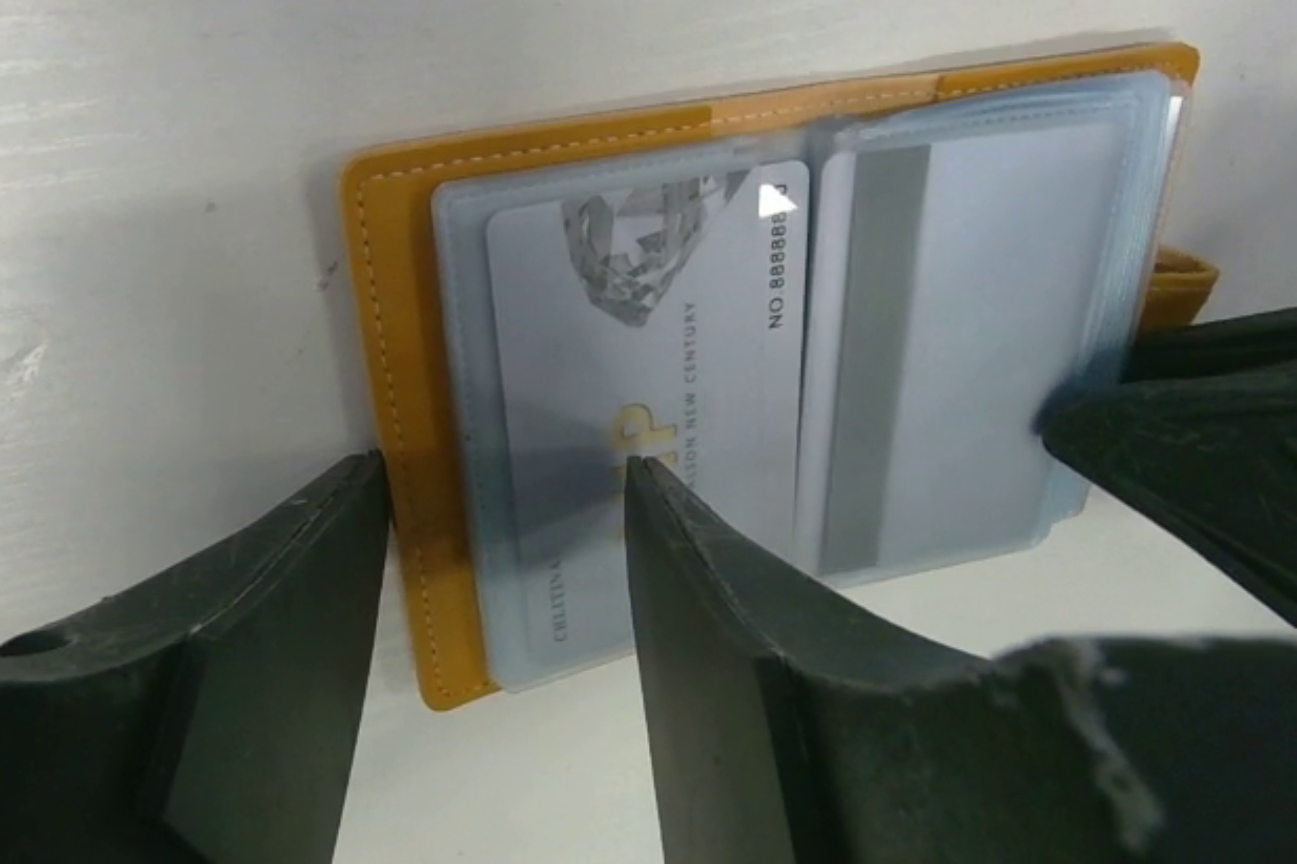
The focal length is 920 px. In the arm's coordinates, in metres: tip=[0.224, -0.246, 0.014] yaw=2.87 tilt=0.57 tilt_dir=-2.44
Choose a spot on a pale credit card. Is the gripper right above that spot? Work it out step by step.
Pale credit card: pixel (650, 276)
Where the gripper would land: (507, 471)
Error right in the image ~ 0.022 m
Error up in the image ~ 0.032 m
Image right, in the arm's axes = (cos(yaw), sin(yaw)) = (cos(2.87), sin(2.87)) = (-0.963, 0.268)
Image up, in the arm's axes = (-sin(yaw), cos(yaw)) = (-0.268, -0.963)
Move = error right * image right + error up * image up = 0.022 * (-0.963, 0.268) + 0.032 * (-0.268, -0.963) = (-0.030, -0.025) m
Target = tip + move = (0.224, -0.246) + (-0.030, -0.025) = (0.194, -0.271) m
Length of the move = sqrt((-0.030)**2 + (-0.025)**2) = 0.039 m
Lined up (within 0.02 m)? 0.039 >= 0.02, so no
